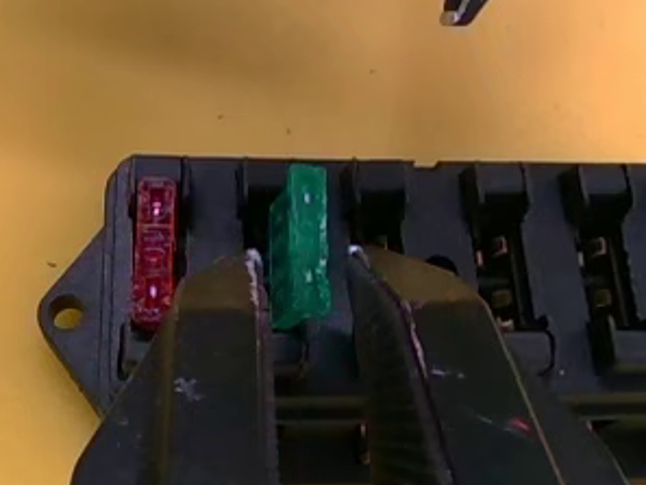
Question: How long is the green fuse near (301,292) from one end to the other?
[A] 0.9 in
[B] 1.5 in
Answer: A

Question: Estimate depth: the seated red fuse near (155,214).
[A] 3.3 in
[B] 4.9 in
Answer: B

